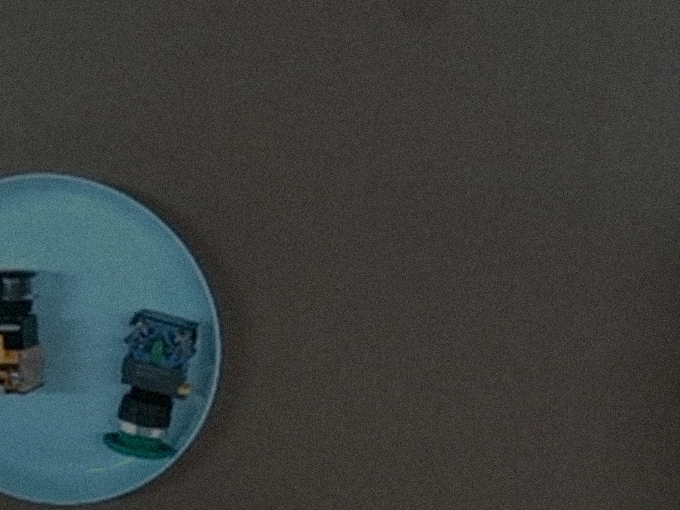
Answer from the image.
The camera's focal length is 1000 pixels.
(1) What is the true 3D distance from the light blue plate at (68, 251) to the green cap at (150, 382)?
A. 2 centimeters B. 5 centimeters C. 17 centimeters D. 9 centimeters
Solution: D
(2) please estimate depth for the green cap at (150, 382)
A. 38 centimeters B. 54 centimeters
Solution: B
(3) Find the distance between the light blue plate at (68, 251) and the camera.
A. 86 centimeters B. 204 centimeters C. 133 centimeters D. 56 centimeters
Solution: D
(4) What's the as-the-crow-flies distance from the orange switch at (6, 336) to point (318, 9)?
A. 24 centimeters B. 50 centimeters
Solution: A
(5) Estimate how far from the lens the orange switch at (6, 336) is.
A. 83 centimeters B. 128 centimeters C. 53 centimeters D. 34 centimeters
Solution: C
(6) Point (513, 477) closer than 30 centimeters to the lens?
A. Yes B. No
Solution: B
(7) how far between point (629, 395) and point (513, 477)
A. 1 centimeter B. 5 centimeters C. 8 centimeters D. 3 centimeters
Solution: C
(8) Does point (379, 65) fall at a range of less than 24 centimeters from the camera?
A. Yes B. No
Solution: B
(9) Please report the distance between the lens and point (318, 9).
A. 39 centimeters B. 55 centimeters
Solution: B
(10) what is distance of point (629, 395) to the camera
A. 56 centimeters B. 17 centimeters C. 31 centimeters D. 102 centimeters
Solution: A
